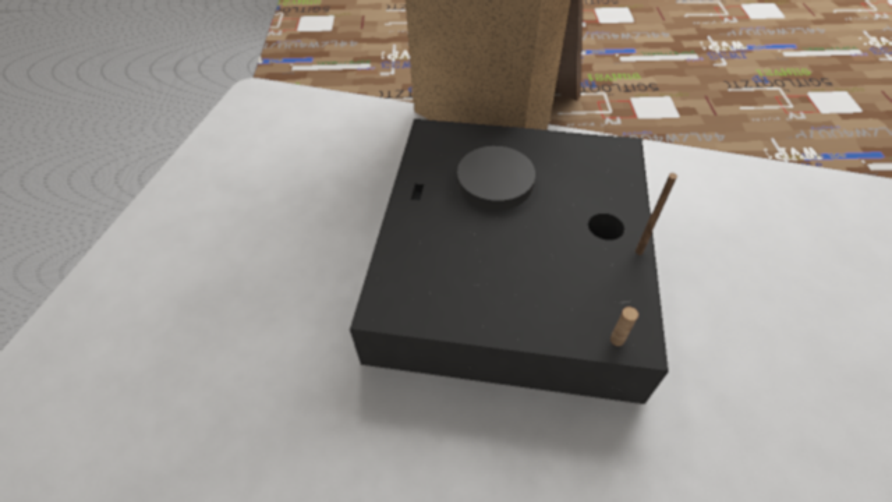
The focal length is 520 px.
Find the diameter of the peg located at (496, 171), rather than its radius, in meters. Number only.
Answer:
0.053
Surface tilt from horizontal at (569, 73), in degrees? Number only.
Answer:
71
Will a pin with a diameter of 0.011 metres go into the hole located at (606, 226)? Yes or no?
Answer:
Yes
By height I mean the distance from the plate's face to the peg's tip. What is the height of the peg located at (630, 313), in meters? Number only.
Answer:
0.027
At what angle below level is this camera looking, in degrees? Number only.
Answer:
52
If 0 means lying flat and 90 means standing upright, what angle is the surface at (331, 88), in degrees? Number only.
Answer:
1
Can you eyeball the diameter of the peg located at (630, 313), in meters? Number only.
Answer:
0.008
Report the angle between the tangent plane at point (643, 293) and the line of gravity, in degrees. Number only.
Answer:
90
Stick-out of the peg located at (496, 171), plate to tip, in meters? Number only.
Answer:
0.010
